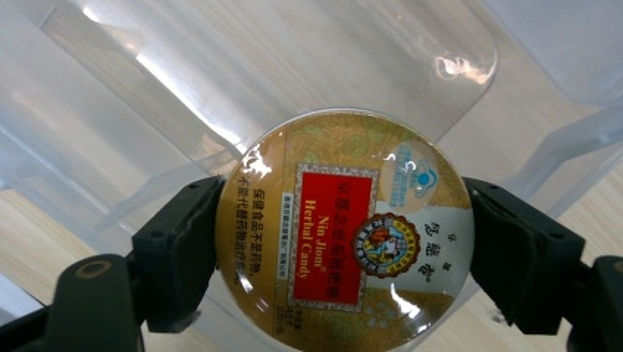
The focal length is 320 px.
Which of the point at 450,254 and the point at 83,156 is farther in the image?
the point at 83,156

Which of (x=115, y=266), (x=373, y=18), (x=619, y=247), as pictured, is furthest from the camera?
(x=619, y=247)

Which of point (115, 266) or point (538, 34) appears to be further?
point (538, 34)

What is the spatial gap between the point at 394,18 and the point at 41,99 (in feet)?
0.694

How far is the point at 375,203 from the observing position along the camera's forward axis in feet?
0.225

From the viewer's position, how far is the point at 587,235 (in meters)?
0.206

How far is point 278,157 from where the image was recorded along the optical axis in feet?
0.223

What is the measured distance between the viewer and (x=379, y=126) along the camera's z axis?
0.067 m

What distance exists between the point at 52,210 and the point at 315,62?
187mm

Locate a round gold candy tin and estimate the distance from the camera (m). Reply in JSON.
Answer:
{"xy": [346, 229], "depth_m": 0.070}

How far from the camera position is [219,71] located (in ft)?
0.609

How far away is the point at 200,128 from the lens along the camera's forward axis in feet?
0.626

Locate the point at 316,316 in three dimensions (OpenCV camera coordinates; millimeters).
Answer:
(1, 32, 73)

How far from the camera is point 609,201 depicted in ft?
0.669

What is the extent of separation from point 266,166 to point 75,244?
0.652 ft

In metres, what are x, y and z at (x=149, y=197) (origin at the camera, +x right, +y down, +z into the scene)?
(-0.100, 0.013, 0.197)

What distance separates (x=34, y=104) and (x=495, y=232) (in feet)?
0.791

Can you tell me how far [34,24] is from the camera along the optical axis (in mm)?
179
